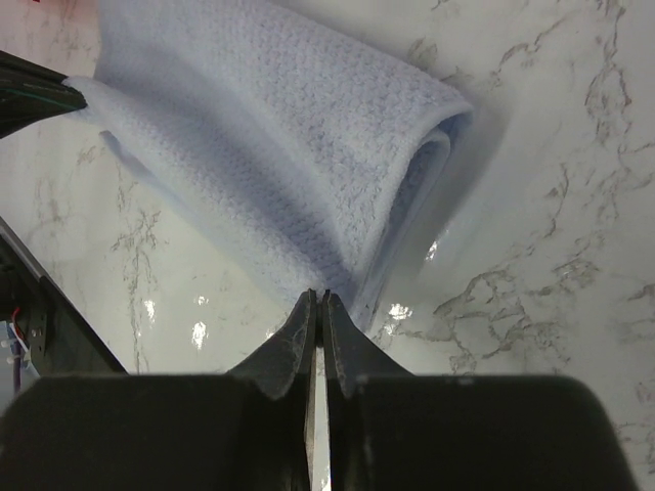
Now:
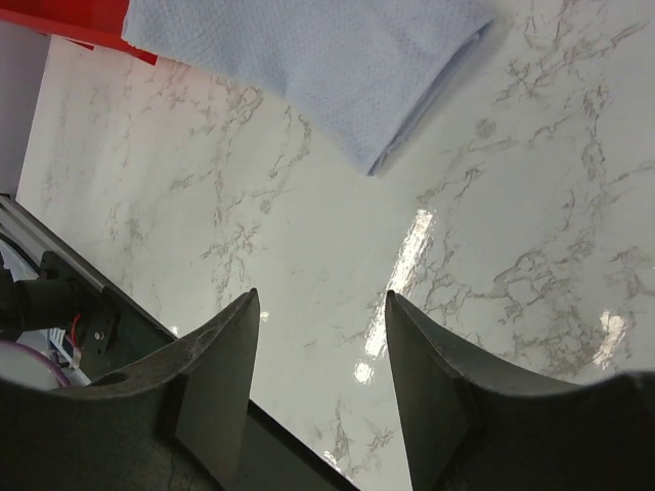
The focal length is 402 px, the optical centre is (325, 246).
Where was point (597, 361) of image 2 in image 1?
hidden
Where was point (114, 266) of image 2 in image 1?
[45, 254]
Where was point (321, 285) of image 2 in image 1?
[225, 296]
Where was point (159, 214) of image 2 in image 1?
[72, 195]
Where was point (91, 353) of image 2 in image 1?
[36, 349]
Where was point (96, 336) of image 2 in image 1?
[33, 333]
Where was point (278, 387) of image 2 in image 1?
hidden
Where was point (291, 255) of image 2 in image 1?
[191, 253]
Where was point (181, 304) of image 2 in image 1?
[101, 303]
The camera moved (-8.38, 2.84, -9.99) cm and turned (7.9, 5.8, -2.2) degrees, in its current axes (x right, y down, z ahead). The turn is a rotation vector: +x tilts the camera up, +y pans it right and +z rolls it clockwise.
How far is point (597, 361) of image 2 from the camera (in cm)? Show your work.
Same point in image 1: hidden, so can't triangulate
Depth by eye ~ 22.9 cm
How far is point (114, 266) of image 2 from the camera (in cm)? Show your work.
Same point in image 1: (45, 254)
Lens distortion: small
Without the rotation = (45, 254) rotated by (-7.9, -5.8, 2.2) degrees = (-25, 300)
Shift in x = -25 - 114 = -139 px
Pixels from centre = -25 - 325 = -350 px
Depth = (focal length * move right - pixels from centre * move ahead) / shift = (402 * (-8.38) - (-350) * (-9.99)) / (-139) = (-3368.76 - 3496.5) / (-139) = -6865.26 / (-139) = 49.4 cm
